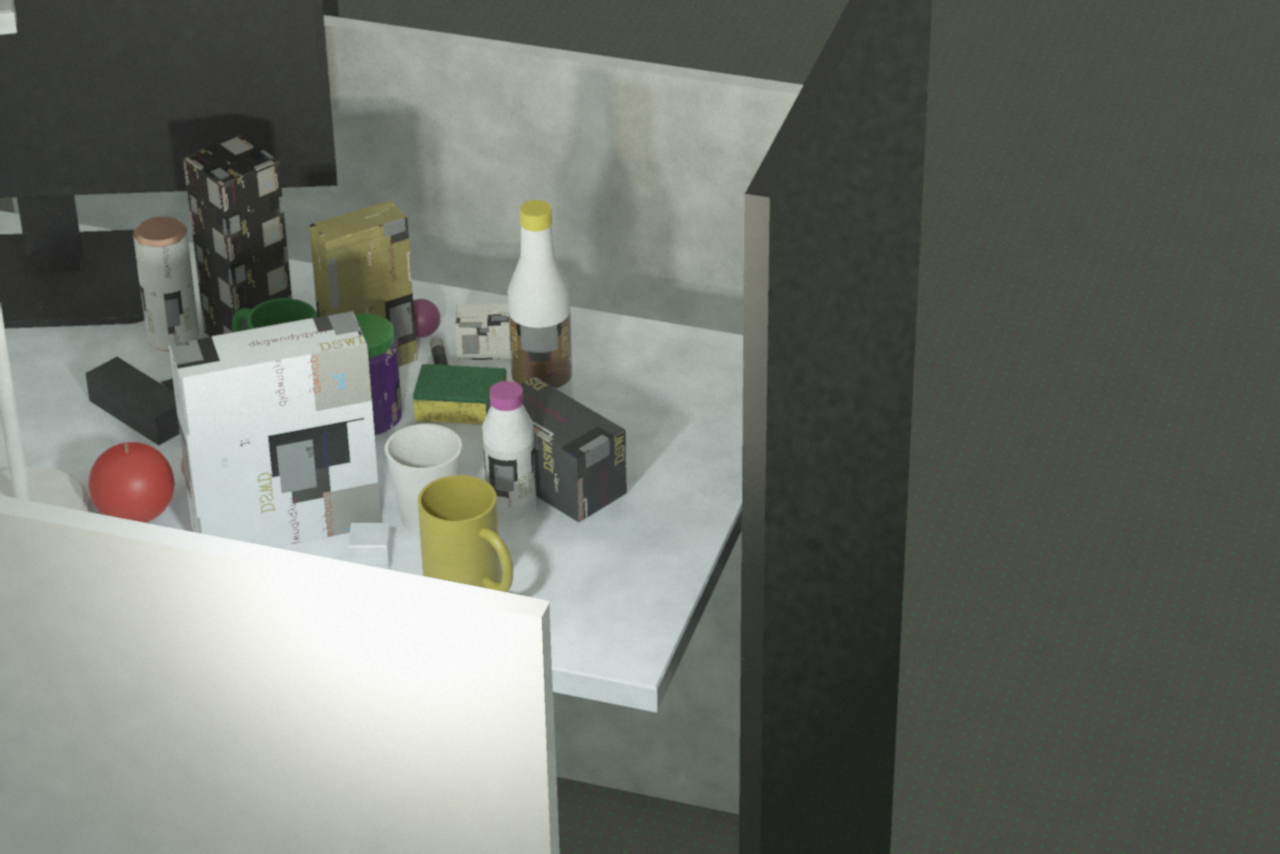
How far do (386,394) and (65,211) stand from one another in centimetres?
45.0

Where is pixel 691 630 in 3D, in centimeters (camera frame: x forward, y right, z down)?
(278.3, 4.7, 18.5)

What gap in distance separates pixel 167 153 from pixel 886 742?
3.271ft

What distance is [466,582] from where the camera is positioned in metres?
2.765

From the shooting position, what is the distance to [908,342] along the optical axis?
3.044 metres

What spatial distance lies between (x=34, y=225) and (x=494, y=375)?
0.537m

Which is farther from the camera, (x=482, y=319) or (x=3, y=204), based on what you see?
(x=3, y=204)

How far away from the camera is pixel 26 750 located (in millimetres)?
2519

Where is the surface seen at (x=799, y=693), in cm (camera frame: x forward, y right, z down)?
(280.6, 14.6, 24.4)

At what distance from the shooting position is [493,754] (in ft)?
7.725

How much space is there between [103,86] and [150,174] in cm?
11.1

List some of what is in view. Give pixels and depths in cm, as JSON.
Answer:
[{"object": "box", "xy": [482, 332], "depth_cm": 307.8}]

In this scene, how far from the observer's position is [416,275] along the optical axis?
3454 mm

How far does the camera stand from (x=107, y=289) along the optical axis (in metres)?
3.194

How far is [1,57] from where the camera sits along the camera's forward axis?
3058 mm

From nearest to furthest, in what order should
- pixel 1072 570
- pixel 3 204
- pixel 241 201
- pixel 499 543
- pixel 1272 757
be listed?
pixel 499 543 < pixel 241 201 < pixel 1272 757 < pixel 1072 570 < pixel 3 204

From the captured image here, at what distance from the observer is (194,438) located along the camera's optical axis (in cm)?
275.9

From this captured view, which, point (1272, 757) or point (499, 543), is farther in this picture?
point (1272, 757)
